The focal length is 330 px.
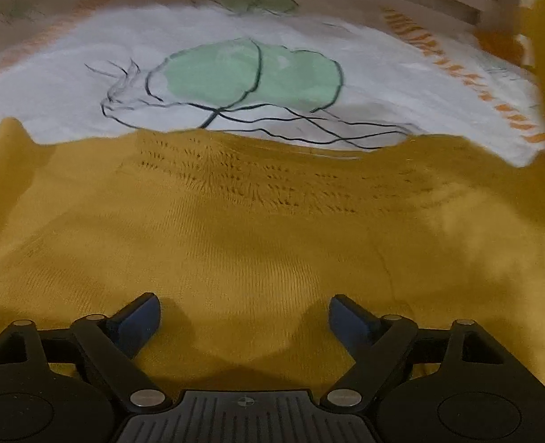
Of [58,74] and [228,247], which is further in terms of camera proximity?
[58,74]

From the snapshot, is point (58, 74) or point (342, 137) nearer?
point (342, 137)

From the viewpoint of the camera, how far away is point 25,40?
0.464 metres

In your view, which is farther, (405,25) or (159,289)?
(405,25)

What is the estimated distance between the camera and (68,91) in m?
0.300

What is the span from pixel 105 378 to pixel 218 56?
40.6cm

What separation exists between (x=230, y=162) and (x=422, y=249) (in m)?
0.131

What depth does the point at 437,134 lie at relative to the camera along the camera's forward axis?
273mm

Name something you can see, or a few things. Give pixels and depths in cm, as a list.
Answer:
- white sheet (248,73): 35.1 cm
- mustard-yellow knit sweater (248,238): 16.7 cm

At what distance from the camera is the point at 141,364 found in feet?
0.368

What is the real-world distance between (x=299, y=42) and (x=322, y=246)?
1.407 feet

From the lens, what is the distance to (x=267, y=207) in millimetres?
185

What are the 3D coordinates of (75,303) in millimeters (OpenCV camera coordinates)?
(-85, 36, 123)

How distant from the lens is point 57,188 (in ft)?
0.578

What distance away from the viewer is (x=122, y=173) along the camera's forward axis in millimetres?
193

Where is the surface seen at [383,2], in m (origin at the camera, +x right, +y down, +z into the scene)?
(0.373, -0.700, 0.860)

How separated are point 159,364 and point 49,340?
0.048 meters

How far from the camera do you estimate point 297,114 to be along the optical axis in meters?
0.269
